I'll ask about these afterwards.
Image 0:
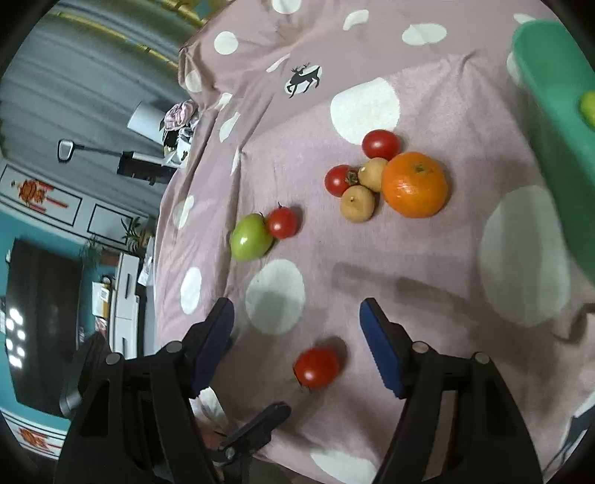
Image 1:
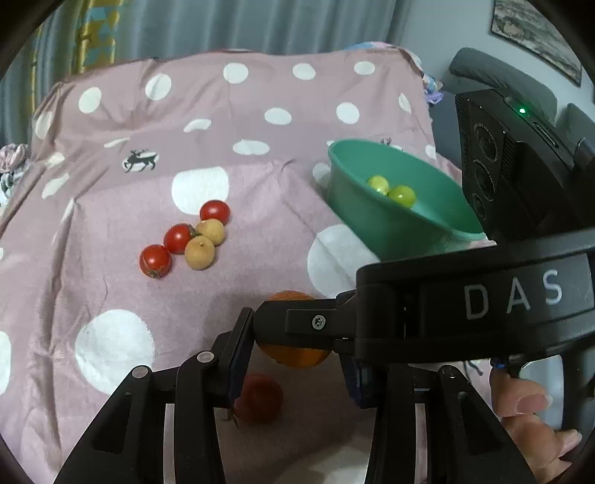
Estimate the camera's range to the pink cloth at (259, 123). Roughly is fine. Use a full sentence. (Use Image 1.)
The pink cloth at (259, 123) is at a depth of 46 cm.
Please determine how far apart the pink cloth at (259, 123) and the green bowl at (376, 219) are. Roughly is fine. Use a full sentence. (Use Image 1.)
The estimated distance from the green bowl at (376, 219) to the pink cloth at (259, 123) is 41 cm.
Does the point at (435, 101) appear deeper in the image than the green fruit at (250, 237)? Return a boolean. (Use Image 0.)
False
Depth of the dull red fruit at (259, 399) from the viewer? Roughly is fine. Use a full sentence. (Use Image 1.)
The dull red fruit at (259, 399) lies at roughly 10 cm from the camera.
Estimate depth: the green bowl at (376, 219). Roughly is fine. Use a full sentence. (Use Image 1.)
Looking through the camera, the green bowl at (376, 219) is about 18 cm away.
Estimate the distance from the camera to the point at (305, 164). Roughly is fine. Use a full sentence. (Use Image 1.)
The range from the camera to the point at (305, 164) is 29 cm.
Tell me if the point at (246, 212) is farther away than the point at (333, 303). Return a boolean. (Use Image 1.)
True
